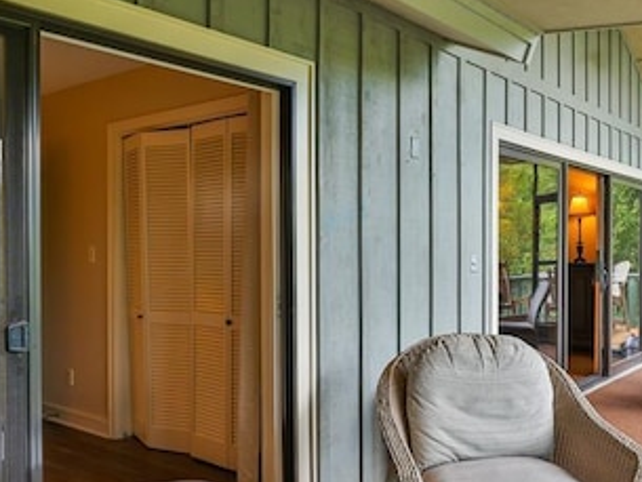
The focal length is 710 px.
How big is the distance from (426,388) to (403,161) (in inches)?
56.1

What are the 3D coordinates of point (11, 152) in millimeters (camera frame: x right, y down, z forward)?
(-900, -259, 2260)

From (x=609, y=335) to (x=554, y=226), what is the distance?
167 centimetres

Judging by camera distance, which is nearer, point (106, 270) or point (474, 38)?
point (474, 38)

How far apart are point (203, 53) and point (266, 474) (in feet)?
6.05

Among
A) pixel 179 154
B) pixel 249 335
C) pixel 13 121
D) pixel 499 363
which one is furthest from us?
pixel 179 154

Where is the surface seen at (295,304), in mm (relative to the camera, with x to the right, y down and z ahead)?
(-100, 276, 3131)

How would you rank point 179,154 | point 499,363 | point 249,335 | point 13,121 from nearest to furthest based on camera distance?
point 13,121
point 499,363
point 249,335
point 179,154

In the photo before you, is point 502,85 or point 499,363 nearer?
point 499,363

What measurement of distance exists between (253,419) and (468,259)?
168 cm

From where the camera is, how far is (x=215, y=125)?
4.13m

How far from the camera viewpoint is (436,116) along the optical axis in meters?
3.95

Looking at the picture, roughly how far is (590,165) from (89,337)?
163 inches

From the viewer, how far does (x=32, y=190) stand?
7.56ft

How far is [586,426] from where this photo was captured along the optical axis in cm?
252

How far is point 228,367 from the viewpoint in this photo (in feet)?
13.5

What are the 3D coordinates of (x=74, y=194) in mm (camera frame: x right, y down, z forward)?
(-1657, -313, 5164)

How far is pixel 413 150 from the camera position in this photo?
3.78 meters

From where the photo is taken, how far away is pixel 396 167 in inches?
144

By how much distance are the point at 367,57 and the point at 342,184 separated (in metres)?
0.67

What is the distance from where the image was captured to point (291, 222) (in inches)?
123

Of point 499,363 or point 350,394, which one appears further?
point 350,394

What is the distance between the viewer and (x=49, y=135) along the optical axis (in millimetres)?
5410
